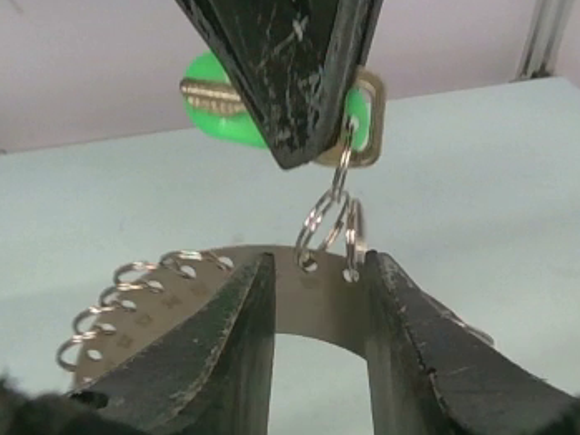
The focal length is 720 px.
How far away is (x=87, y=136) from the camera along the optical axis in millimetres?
758

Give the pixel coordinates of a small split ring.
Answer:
(334, 226)

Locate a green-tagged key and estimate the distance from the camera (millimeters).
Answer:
[213,108], 175 millimeters

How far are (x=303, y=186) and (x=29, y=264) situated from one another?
23.9 cm

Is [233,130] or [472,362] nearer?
[472,362]

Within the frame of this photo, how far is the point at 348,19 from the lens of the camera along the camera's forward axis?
0.483 ft

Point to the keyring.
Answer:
(321, 293)

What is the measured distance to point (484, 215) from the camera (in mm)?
632

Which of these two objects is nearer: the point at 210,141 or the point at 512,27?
the point at 210,141

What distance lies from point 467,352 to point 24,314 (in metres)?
0.475

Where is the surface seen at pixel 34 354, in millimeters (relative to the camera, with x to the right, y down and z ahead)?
(-170, 91, 488)

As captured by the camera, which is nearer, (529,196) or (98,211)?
(98,211)

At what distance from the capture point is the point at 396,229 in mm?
609

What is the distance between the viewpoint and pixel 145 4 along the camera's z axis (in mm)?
689

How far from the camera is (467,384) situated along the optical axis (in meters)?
0.080

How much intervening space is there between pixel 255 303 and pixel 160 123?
0.687 m

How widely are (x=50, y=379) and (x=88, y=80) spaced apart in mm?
349

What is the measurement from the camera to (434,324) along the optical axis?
10.1cm

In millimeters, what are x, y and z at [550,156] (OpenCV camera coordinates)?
(265, -62, 712)

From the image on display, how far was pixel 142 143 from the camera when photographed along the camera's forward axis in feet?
2.248
